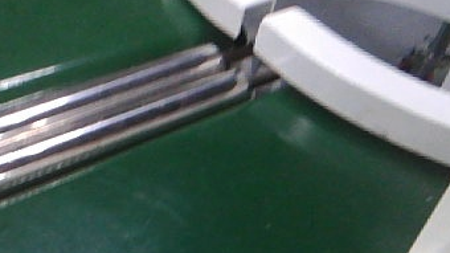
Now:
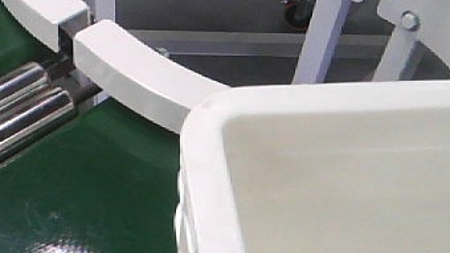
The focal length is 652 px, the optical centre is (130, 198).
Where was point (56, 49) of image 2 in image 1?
[235, 34]
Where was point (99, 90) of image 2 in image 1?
[276, 78]
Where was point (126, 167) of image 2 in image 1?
[303, 151]
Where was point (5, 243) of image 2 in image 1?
[181, 201]
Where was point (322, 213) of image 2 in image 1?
out of view
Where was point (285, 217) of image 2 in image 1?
out of view
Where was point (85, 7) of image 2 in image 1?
out of view
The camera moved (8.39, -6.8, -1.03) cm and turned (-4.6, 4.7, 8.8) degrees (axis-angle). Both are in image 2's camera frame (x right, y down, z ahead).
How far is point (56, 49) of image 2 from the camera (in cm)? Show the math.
Match in image 1: (235, 34)
Lens distortion: small
Corrected for the turn = (235, 34) rotated by (4.6, -4.7, -8.8) degrees = (152, -32)
Disparity in x = 152 - 56 = 96 px
Pixels from centre = 152 - 130 = 22 px
Depth = (focal length * move right - pixels from centre * move ahead) / disparity = (652 * 8.39 - 22 * (-1.03)) / 96 = (5470.28 - (-22.66)) / 96 = 5492.94 / 96 = 57.2 cm
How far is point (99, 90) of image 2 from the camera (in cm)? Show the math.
Match in image 1: (276, 78)
Lens distortion: small
Corrected for the turn = (276, 78) rotated by (4.6, -4.7, -8.8) degrees = (199, 8)
Disparity in x = 199 - 99 = 100 px
Pixels from centre = 199 - 130 = 69 px
Depth = (focal length * move right - pixels from centre * move ahead) / disparity = (652 * 8.39 - 69 * (-1.03)) / 100 = (5470.28 - (-71.07)) / 100 = 5541.35 / 100 = 55.4 cm
